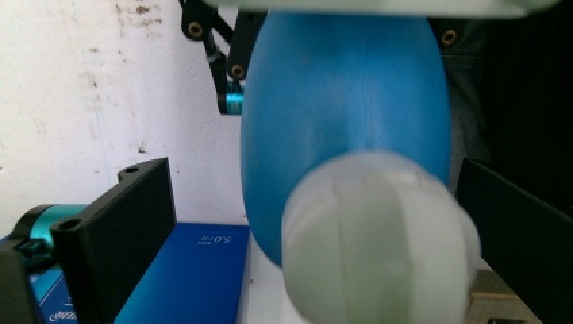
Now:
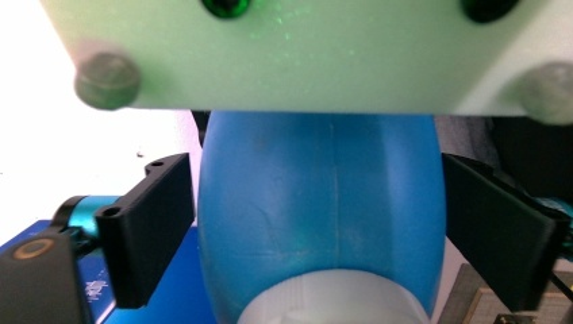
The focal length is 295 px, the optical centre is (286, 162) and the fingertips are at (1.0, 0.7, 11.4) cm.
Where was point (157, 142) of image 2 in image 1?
[158, 138]
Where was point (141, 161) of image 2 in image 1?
[142, 157]
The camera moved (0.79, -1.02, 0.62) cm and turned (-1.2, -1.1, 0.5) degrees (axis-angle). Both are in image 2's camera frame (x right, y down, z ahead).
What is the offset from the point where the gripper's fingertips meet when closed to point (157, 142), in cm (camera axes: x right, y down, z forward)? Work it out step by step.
Match in image 1: (158, 138)
Lens distortion: small
Corrected for the turn = (158, 138) rotated by (1.2, 1.1, -0.5) degrees = (164, 133)
Parallax in y = 133 - 142 = -9 px, too small to triangulate
Depth ~ 30.0 cm
Right of the camera = (x - centre x) * depth / focal length = (157 - 286) * 30.0 / 295 = -13.1 cm
Down from the camera = (y - centre y) * depth / focal length = (142 - 162) * 30.0 / 295 = -2.0 cm
Offset = (right, down, depth) - fingertips = (-13.1, -2.0, 30.0) - (1.0, 0.7, 11.4) = (-14.1, -2.7, 18.6) cm
Between the fingers? no
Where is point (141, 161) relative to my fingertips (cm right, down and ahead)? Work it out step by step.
Match in image 1: (142, 157)
Lens distortion: small
Corrected for the turn = (142, 157) rotated by (1.2, 1.1, -0.5) degrees = (149, 152)
Parallax in y = 152 - 161 = -9 px, too small to triangulate
Depth ~ 30.8 cm
Right of the camera ~ -15.3 cm
Down from the camera ~ -0.1 cm
Offset = (right, down, depth) - fingertips = (-15.3, -0.1, 30.8) - (1.0, 0.7, 11.4) = (-16.3, -0.8, 19.4) cm
Between the fingers? no
